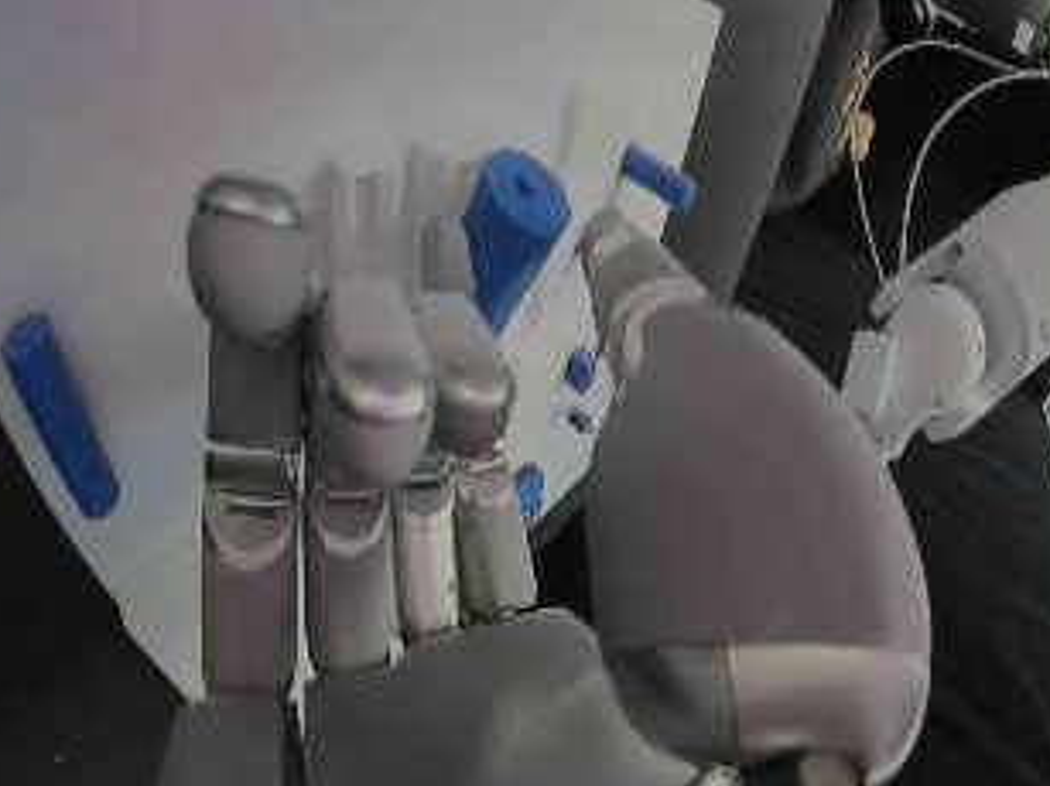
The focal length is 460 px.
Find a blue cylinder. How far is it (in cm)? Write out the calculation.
Position in the image: (514, 213)
Opposite edges: (467, 216), (541, 260)
Size in pixels = √((541 - 467)² + (260 - 216)²) = 86 px
Actual size ≈ 2.9 cm
Distance = focal length × actual size / size in pixels = 460 × 2.9 / 86 = 15.5 cm
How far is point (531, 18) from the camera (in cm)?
16.0
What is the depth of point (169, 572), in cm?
14.0
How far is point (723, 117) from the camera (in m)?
0.361
